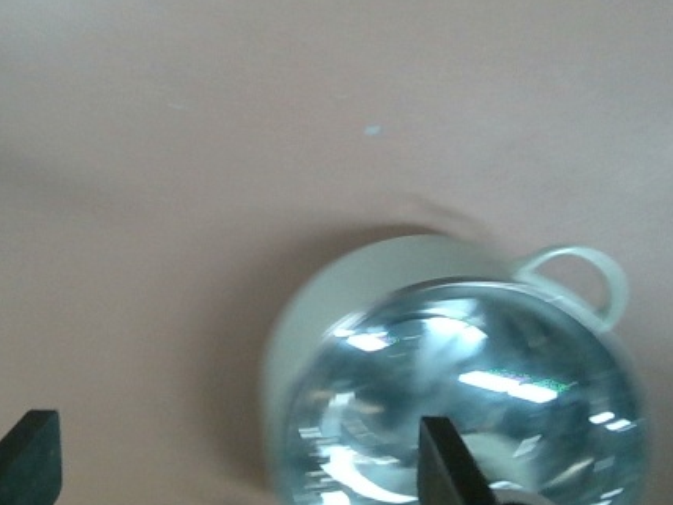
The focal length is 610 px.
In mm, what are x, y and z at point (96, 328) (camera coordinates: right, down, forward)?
(-199, 63, 493)

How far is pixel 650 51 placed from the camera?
0.497 meters

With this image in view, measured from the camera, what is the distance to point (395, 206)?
50.0 cm

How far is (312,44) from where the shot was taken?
464mm

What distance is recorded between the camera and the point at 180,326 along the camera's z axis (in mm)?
501

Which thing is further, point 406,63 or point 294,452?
point 406,63

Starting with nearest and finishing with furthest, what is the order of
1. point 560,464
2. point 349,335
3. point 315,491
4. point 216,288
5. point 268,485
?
1. point 349,335
2. point 315,491
3. point 560,464
4. point 216,288
5. point 268,485

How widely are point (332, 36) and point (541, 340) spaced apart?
27.1 cm

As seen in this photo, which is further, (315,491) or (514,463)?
(514,463)

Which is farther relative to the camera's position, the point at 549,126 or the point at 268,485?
the point at 268,485

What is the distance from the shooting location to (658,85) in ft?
1.653

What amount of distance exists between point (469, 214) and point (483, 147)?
5.6cm

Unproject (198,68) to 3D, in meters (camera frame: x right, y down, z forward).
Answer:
(-0.107, -0.143, 0.457)

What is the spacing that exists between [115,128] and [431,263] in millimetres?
262

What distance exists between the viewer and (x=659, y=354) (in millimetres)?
557

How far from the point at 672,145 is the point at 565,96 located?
0.100 m

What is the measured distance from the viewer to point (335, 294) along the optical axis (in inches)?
16.17

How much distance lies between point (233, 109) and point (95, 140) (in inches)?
4.40

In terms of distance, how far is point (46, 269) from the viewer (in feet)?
1.566

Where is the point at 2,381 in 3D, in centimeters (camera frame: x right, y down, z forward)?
(-28.1, 10.9, 49.3)

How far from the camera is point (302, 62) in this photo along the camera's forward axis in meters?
0.466

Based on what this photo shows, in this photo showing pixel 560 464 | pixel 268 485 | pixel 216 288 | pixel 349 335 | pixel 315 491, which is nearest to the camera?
pixel 349 335

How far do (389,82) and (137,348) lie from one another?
299 mm
